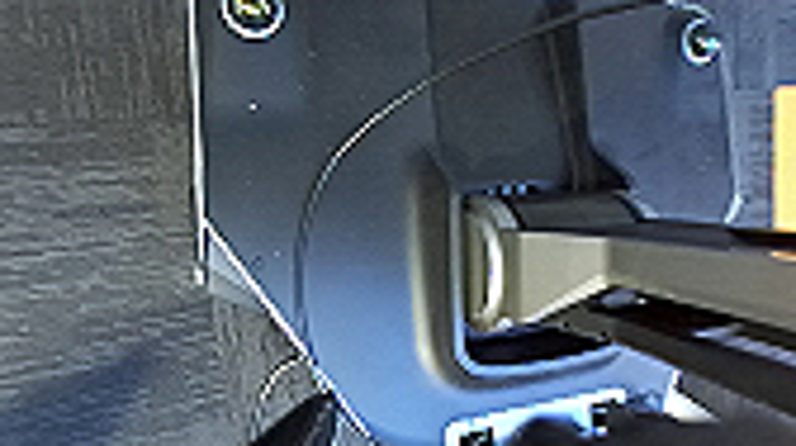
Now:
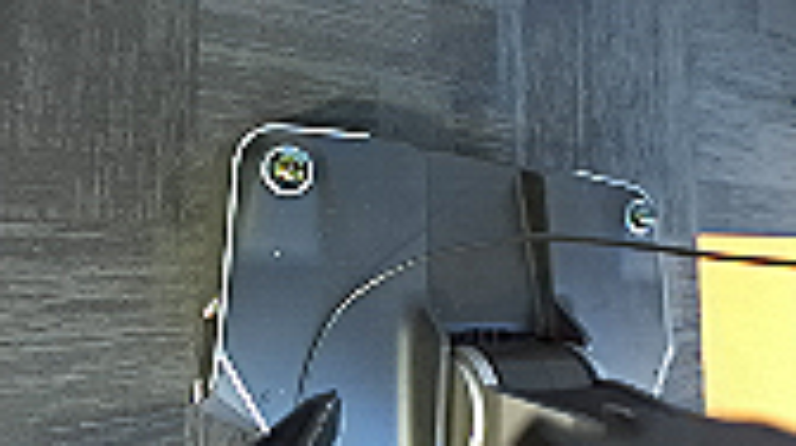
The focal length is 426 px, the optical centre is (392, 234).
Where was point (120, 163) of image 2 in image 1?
[100, 57]
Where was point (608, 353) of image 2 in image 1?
[661, 207]
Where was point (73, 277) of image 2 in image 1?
[77, 182]
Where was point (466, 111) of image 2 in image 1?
out of view
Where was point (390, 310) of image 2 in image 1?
[394, 165]
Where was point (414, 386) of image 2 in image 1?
[426, 245]
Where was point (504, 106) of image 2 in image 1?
out of view
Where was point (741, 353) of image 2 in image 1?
out of view
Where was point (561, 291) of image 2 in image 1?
[600, 137]
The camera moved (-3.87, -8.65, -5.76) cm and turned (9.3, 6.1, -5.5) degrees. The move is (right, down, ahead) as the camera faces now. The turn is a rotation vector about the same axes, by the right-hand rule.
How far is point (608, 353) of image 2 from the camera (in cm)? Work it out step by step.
In image 1: (661, 207)
Lens distortion: small
Corrected for the turn = (661, 207) rotated by (-9.3, -6.1, 5.5) degrees = (601, 298)
Disparity in y = 298 − 353 = -55 px
Pixels from centre = 298 − 234 = 64 px
Depth = (focal length × move down − pixels from centre × move ahead) ÷ disparity = (426 × (-8.65) − 64 × (-5.76)) ÷ (-55) = (-3684.9 − (-368.64)) ÷ (-55) = -3316.26 ÷ (-55) = 60.3 cm
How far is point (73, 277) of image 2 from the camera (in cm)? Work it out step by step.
In image 1: (77, 182)
Lens distortion: small
Corrected for the turn = (77, 182) rotated by (-9.3, -6.1, 5.5) degrees = (9, 215)
Disparity in x = 9 − 73 = -64 px
Pixels from centre = 9 − 392 = -383 px
Depth = (focal length × move right − pixels from centre × move ahead) ÷ disparity = (426 × (-3.87) − (-383) × (-5.76)) ÷ (-64) = (-1648.62 − 2206.08) ÷ (-64) = -3854.7 ÷ (-64) = 60.2 cm
